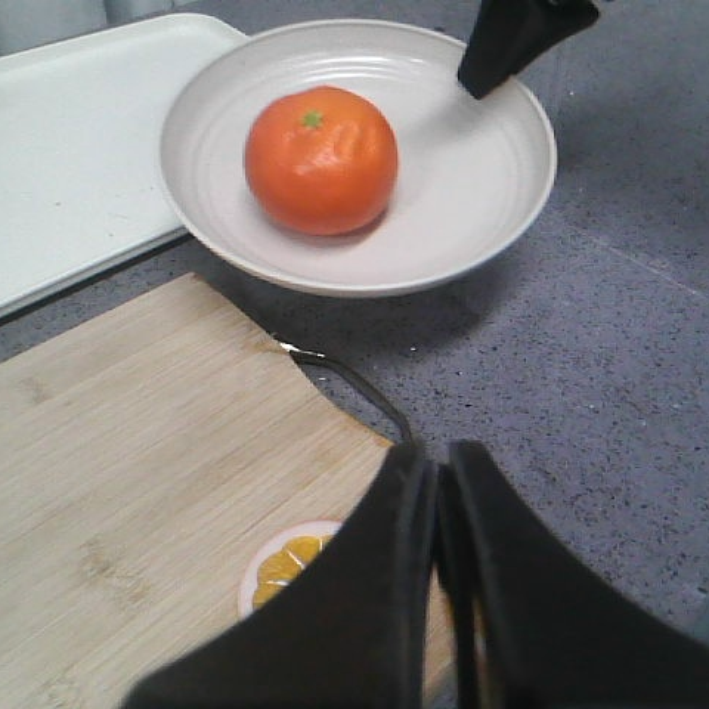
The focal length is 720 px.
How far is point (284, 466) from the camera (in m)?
0.308
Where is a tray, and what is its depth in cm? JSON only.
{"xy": [49, 163], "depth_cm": 47.3}
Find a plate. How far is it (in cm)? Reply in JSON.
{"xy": [464, 194], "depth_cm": 38.5}
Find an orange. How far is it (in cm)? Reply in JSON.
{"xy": [322, 158], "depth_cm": 32.9}
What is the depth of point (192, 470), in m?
0.304
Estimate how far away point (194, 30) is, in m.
0.627
